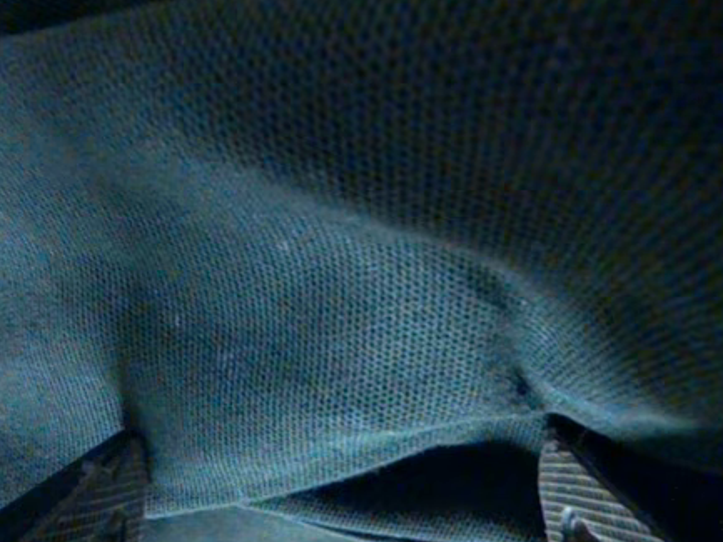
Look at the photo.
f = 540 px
distance from camera to the spot at pixel (139, 392), in centimeters? Answer in a sentence.
The depth of the spot at pixel (139, 392) is 9.7cm.
Of the spot at pixel (101, 469) and the spot at pixel (356, 496), which one is farther from the camera? Answer in a sentence.
Comparing the spot at pixel (356, 496) with the spot at pixel (101, 469), the object at greater depth is the spot at pixel (356, 496).
closer to camera: the spot at pixel (34, 402) or the spot at pixel (109, 532)? Answer in a sentence.
Between the spot at pixel (34, 402) and the spot at pixel (109, 532), the one closer to the camera is the spot at pixel (109, 532).
Give me the depth of the spot at pixel (139, 484). (in centimeters) Answer in a sentence.
The range from the camera to the spot at pixel (139, 484) is 9.1cm.
